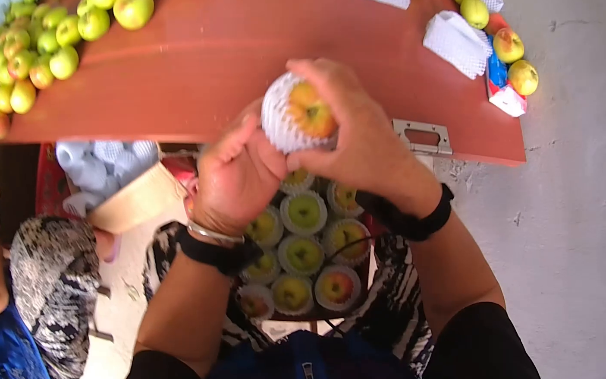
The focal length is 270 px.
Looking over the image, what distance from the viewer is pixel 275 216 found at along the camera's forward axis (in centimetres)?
47.5

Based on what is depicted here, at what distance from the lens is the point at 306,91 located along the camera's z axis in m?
0.22

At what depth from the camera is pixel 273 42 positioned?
0.39 meters

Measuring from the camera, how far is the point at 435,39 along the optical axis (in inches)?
13.75

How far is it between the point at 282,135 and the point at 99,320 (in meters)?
0.96

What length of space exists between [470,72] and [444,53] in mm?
63

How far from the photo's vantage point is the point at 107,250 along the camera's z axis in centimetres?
62.4

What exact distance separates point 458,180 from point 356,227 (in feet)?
1.36

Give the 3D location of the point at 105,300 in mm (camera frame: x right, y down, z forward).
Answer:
(-654, 389, 656)

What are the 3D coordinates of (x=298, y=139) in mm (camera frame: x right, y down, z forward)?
(-4, -42, 224)

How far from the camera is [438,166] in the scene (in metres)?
0.79

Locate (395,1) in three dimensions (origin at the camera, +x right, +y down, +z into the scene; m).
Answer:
(0.175, -0.334, 0.371)

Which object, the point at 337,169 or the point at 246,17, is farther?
the point at 246,17

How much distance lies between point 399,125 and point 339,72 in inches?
7.14

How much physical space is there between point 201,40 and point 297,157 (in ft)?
1.04

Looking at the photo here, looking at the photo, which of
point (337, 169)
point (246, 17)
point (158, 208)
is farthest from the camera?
point (158, 208)

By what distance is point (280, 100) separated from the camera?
8.53 inches

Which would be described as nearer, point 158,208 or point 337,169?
point 337,169

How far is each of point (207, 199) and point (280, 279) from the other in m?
0.30

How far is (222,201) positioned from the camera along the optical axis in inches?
8.90

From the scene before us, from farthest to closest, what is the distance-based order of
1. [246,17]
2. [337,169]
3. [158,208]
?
[158,208]
[246,17]
[337,169]

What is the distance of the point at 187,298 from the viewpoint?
0.23 meters

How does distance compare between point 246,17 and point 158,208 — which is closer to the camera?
point 246,17
